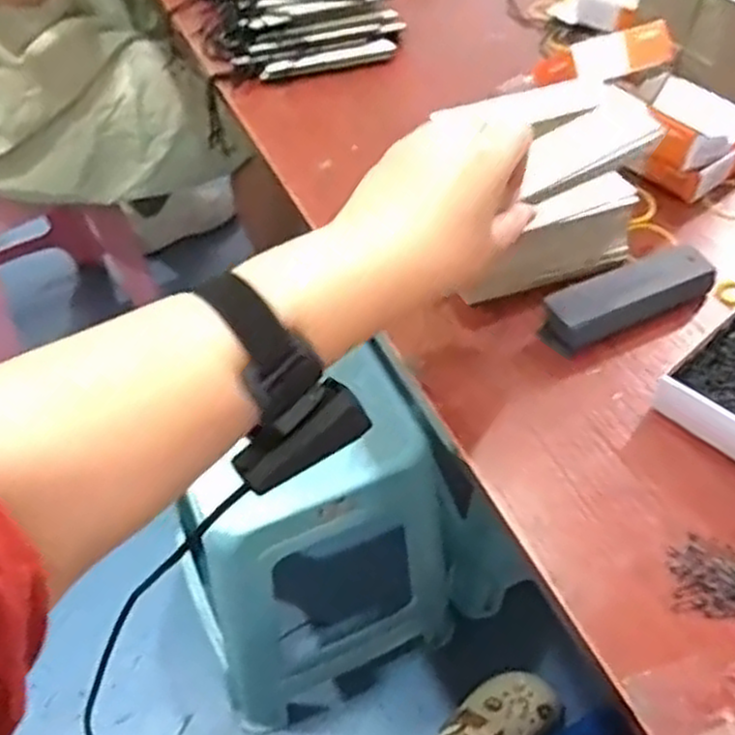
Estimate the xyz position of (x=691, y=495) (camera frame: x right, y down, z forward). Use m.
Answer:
(0.192, 0.076, 0.440)

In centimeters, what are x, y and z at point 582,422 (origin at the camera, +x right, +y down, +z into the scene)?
(13.5, 3.5, 47.4)

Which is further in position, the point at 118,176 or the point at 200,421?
the point at 118,176

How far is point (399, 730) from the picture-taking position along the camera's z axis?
1.089 metres

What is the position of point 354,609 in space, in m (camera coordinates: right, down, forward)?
(-0.020, 0.386, 1.200)

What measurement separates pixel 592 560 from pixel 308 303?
215 mm

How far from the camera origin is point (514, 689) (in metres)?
1.044

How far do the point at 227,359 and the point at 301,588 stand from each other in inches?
35.68

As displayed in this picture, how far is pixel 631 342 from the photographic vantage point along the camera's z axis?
0.516 meters

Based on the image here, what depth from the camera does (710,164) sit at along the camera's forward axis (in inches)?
24.20

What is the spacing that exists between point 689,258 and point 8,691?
0.487 meters

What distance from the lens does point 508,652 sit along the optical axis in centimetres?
116.7

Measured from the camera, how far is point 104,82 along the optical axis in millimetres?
1044

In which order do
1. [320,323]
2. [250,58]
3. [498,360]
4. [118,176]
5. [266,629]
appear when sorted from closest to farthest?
[320,323] < [498,360] < [250,58] < [266,629] < [118,176]

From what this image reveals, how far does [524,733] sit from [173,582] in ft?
1.860

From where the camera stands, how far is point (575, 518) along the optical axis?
1.413ft

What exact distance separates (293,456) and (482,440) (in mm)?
131

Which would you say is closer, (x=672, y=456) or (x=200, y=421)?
(x=200, y=421)

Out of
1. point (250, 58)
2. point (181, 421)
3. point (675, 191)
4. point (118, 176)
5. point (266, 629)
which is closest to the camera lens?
point (181, 421)

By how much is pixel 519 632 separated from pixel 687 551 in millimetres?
818

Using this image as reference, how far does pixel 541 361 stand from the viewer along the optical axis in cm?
50.4

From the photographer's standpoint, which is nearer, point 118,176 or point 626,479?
point 626,479

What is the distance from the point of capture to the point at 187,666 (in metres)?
1.123
